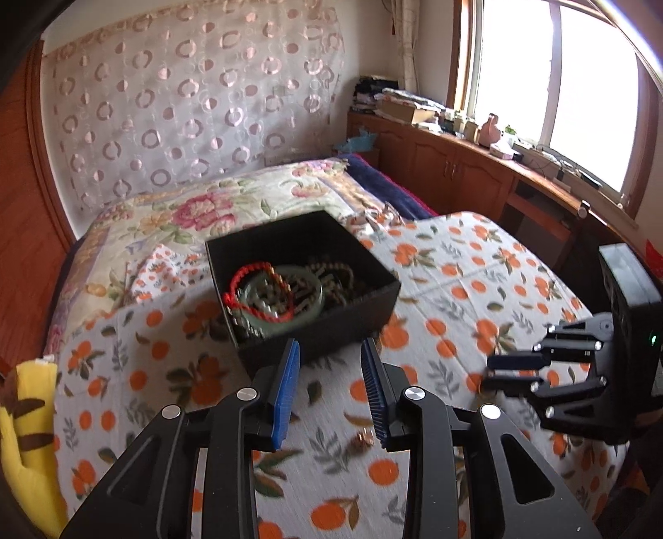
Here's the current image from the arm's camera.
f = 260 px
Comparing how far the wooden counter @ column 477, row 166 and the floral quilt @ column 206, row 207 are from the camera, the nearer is the floral quilt.
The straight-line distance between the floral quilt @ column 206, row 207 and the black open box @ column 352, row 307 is 38.0 inches.
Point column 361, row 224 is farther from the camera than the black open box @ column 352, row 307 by 24.5 inches.
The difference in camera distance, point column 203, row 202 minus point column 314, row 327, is 30.9 inches.
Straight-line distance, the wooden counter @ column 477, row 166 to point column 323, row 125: 50.9 inches.
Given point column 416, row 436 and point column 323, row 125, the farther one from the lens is point column 323, row 125.
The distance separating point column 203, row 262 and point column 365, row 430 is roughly 25.7 inches.
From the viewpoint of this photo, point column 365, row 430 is 6.2 inches away.
